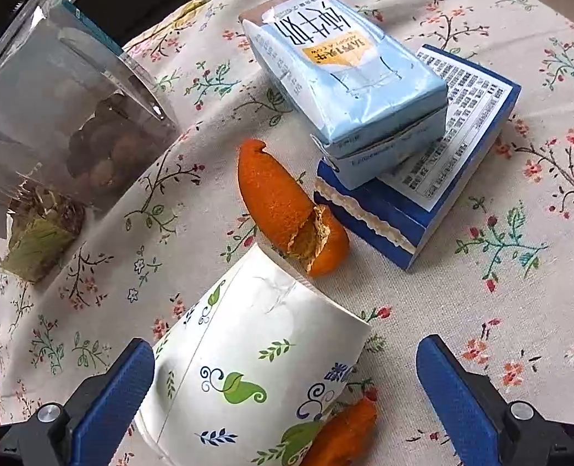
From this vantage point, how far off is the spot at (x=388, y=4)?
About 185 millimetres

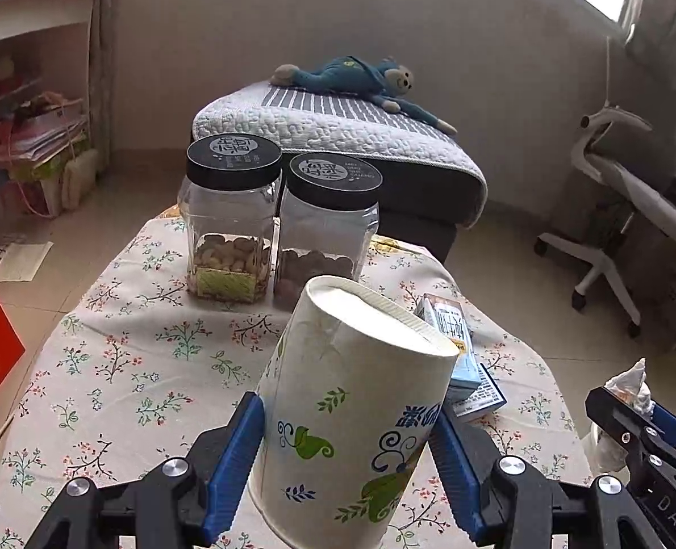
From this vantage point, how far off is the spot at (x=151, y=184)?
About 1087 millimetres

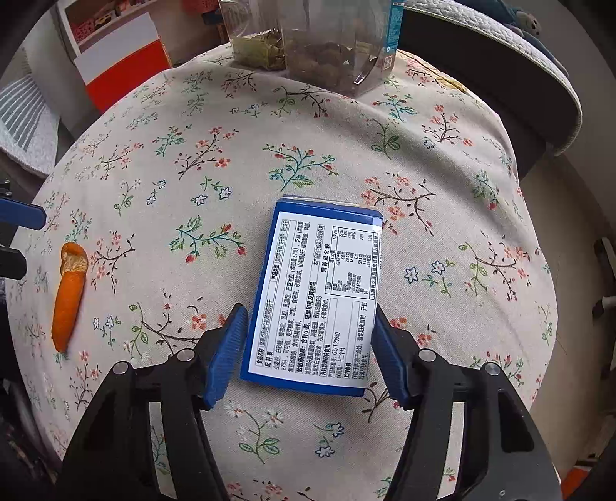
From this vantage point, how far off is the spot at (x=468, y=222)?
About 147 millimetres

